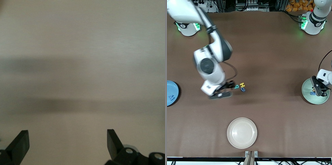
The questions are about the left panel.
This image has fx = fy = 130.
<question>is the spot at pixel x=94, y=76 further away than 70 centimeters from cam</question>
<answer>no</answer>
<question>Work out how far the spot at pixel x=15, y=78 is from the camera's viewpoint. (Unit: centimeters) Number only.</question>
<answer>26.8</answer>
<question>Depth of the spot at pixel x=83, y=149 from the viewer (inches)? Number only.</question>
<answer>12.0</answer>
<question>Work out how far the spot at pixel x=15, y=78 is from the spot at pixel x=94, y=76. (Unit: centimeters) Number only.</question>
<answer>16.3</answer>
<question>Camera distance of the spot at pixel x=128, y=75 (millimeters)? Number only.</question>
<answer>274</answer>
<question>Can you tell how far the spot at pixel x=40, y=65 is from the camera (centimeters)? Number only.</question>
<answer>26.5</answer>
